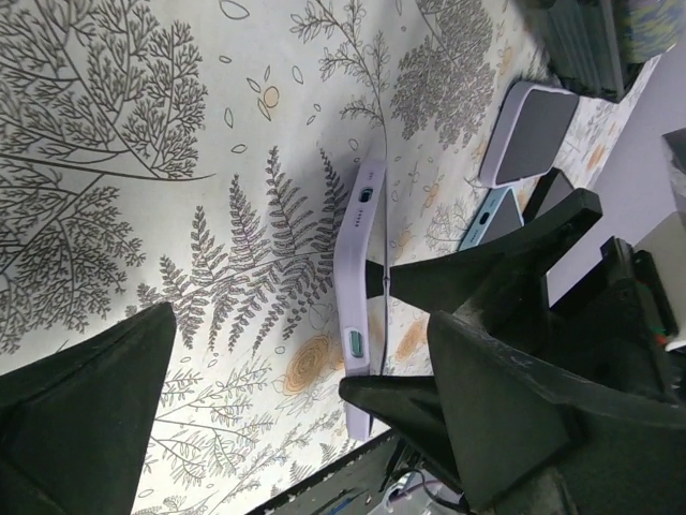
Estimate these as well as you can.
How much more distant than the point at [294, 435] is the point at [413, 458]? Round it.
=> Roughly 0.25 m farther from the camera.
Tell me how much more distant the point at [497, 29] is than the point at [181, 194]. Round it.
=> Depth difference is 0.13 m.
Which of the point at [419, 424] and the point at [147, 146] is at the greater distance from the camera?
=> I think the point at [419, 424].
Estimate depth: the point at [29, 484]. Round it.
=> It's 0.07 m away.
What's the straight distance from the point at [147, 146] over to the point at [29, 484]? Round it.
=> About 0.09 m apart.
